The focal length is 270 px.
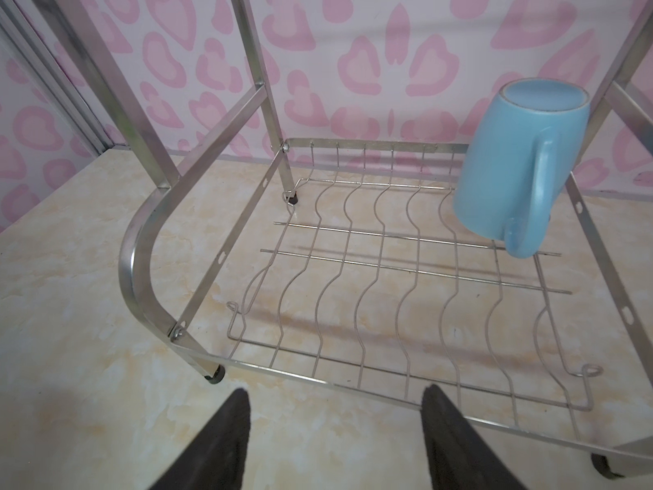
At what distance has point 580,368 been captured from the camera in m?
0.226

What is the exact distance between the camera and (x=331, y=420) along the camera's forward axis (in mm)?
224

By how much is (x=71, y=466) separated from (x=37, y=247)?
309 millimetres

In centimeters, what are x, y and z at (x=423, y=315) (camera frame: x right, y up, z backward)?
(9.7, -6.5, -27.0)

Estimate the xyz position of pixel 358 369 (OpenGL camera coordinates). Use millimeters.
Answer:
(30, -105, -246)

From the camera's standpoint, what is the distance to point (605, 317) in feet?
0.813

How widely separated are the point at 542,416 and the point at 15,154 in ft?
2.640

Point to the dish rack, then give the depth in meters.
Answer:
(134, 262), 0.166 meters

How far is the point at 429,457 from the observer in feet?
0.278

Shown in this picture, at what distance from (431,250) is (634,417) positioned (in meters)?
0.198

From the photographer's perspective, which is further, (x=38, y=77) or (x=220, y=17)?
(x=38, y=77)

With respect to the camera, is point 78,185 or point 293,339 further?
point 78,185

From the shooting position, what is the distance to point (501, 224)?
23.3 cm

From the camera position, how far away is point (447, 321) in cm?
26.3

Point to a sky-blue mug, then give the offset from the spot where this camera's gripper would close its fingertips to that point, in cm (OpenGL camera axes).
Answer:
(511, 161), offset (14.0, 11.0, -11.1)

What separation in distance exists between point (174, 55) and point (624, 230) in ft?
2.077

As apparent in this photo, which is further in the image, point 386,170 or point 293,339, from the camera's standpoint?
point 386,170

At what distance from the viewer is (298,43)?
14.10 inches

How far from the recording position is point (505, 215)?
0.746 feet
